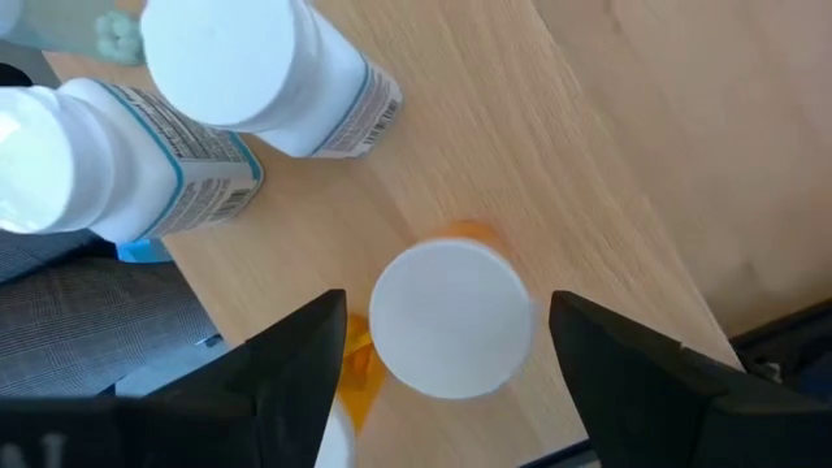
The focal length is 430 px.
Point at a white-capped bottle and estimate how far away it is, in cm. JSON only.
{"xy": [117, 169], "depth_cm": 11.9}
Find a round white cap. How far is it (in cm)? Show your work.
Position in the image: (451, 311)
Endpoints: (369, 319), (533, 319)
Apparent span = 533 - 369 = 164 px
Real span ≈ 4.4 cm
Depth = focal length * real span / apparent span = 430 * 4.4 / 164 = 11.5 cm
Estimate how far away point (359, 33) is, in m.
0.171
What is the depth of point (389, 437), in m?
0.203
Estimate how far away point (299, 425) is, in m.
0.072
